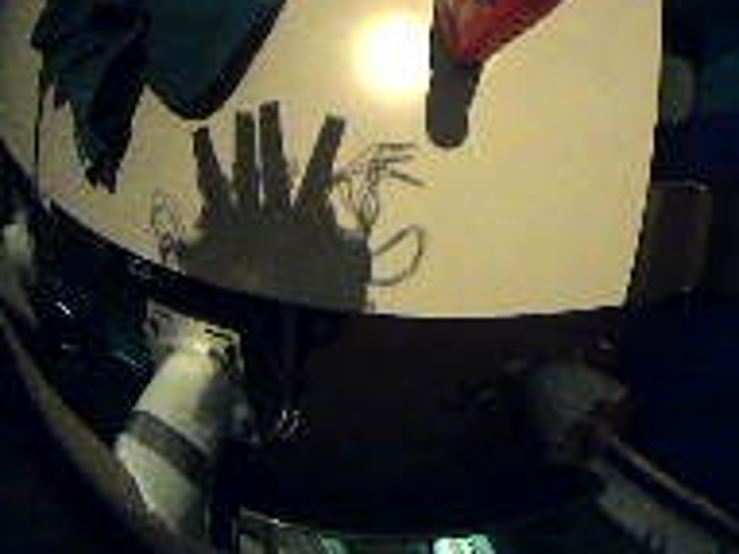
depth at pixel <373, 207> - 257 mm
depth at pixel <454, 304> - 293 mm
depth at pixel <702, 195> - 571 mm
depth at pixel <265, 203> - 258 mm
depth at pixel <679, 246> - 644 mm
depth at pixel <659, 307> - 1022 mm
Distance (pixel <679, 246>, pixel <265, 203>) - 1186 mm
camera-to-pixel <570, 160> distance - 236 mm
